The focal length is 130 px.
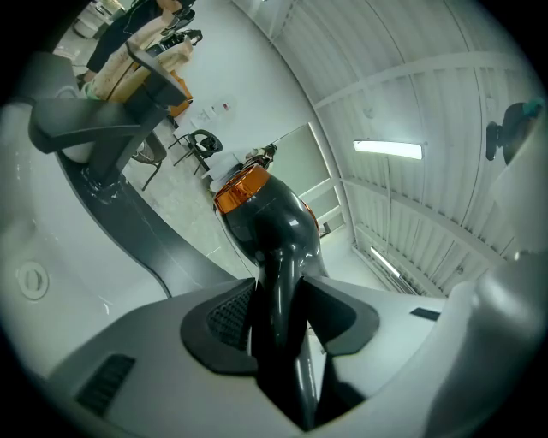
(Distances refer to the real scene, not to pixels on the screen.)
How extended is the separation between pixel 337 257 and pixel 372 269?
1.448 meters

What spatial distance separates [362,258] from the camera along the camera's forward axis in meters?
4.229

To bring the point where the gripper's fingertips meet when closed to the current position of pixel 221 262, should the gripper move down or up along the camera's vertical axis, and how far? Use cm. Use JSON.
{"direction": "down", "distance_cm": 49.1}

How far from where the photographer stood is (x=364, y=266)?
4.109 m

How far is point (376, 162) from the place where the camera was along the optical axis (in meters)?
1.991

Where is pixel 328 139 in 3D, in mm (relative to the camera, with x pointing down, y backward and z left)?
(-1786, -2585, -1186)

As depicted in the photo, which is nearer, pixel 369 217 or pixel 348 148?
pixel 348 148

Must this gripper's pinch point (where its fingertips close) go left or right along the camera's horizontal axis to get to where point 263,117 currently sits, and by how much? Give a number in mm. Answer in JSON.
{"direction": "left", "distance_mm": 280}

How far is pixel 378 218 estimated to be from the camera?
9.340ft

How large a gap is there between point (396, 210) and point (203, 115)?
411.5 cm

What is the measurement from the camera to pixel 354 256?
4575mm

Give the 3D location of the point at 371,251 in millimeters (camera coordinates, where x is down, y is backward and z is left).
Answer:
(1243, -3913, -3353)

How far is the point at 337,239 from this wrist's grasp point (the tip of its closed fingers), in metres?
4.950

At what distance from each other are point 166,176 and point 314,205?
11.265 ft

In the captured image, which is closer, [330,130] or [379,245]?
[330,130]

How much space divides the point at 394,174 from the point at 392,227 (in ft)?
4.673

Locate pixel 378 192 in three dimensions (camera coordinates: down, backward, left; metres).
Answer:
(-0.480, -2.168, -2.040)

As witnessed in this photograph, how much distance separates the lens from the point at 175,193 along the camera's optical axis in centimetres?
128.2

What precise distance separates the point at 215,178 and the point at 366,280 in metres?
5.403

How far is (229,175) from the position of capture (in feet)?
6.667

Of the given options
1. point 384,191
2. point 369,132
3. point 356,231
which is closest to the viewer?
point 369,132

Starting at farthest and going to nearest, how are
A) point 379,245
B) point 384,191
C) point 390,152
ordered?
point 379,245
point 384,191
point 390,152

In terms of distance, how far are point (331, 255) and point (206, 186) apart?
4755 mm

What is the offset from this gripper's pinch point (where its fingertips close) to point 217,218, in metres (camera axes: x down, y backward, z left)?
(-0.028, -1.798, 0.929)

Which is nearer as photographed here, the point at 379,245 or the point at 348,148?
the point at 348,148

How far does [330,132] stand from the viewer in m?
2.505

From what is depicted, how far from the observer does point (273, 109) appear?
2249mm
